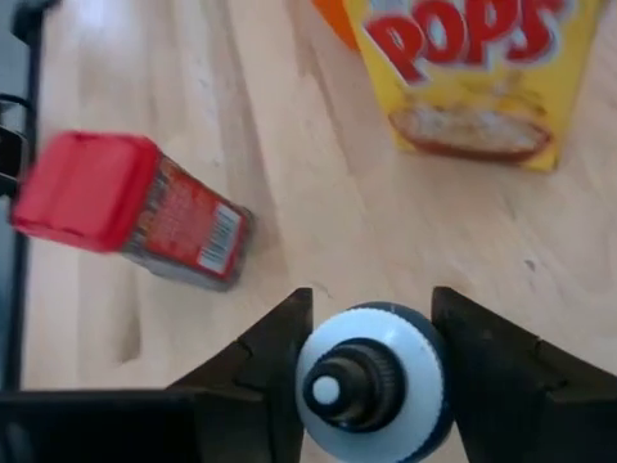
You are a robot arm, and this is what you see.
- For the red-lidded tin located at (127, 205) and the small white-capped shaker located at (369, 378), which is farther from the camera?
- The red-lidded tin.
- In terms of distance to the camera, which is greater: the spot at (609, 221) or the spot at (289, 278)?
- The spot at (289, 278).
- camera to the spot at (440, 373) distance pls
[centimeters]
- About 7.4 centimetres.
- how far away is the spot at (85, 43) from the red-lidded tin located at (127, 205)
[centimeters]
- About 27.8 centimetres.
